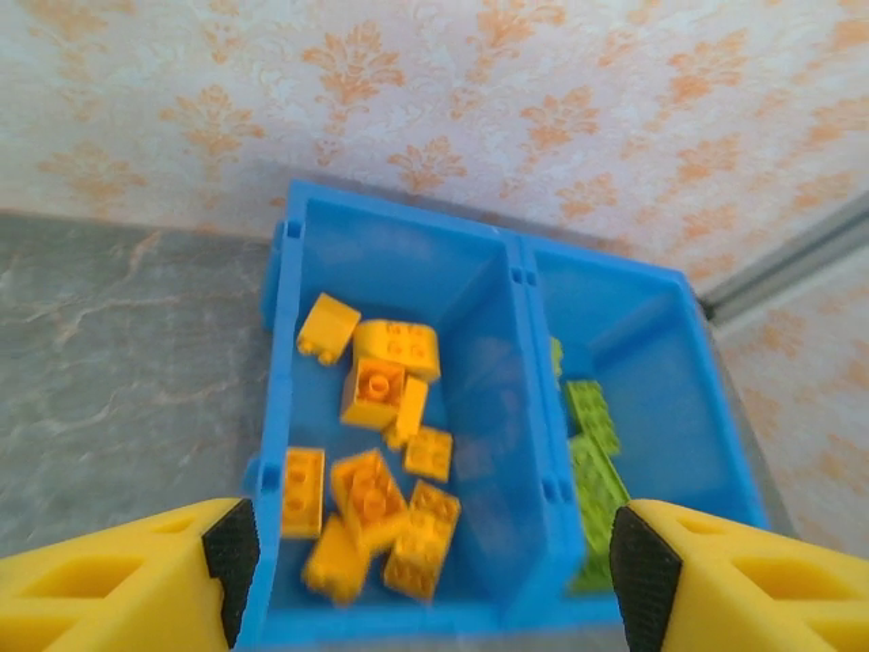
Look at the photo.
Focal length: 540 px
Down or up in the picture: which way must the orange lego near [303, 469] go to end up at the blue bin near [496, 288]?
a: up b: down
a
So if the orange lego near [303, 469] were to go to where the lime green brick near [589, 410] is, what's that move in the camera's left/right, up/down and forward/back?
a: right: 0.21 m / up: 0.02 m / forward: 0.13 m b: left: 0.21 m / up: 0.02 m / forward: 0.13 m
a
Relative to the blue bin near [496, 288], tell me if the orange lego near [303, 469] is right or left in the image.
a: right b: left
b
